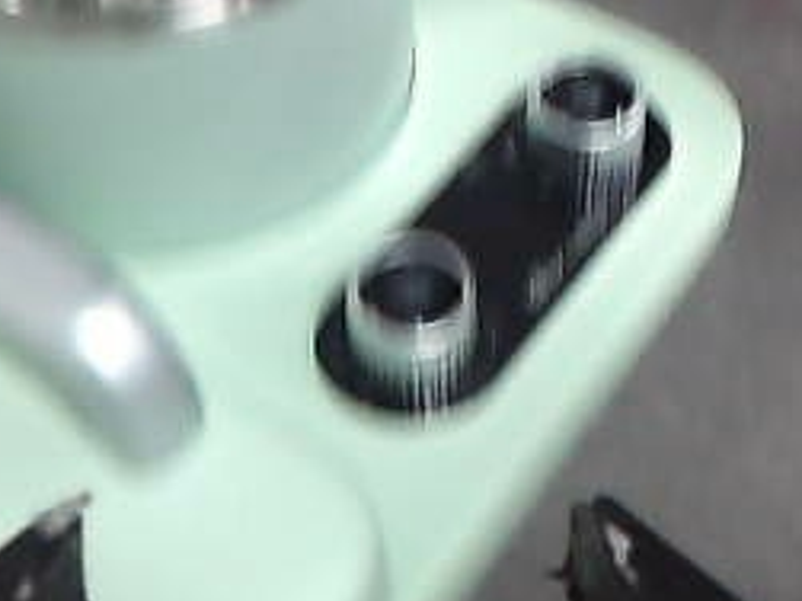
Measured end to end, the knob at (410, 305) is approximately 4.5 centimeters.
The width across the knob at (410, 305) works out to 3.2 centimeters.
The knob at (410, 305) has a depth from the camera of 36.5 centimeters.
